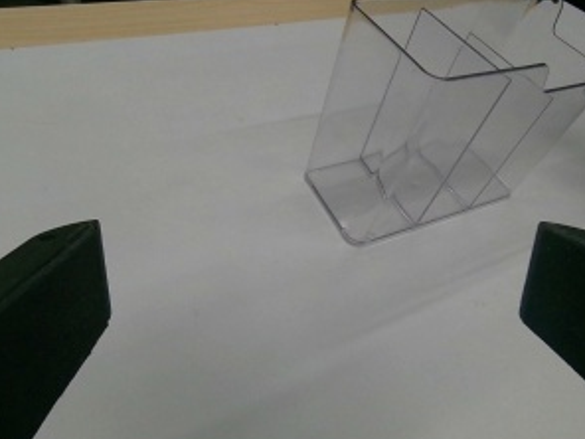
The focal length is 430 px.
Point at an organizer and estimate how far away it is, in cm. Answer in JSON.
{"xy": [463, 87], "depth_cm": 15.7}
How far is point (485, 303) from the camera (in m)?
0.219
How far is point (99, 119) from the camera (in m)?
0.257
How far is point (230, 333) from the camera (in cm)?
18.8
